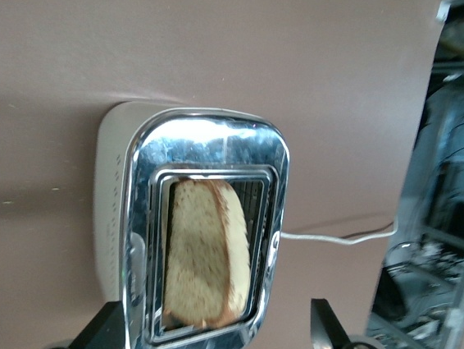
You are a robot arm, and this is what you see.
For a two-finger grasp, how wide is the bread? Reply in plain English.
Edge to edge, the bread spans 6.8 centimeters.

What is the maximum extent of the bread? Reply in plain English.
The span of the bread along its longest direction is 11.9 centimeters.

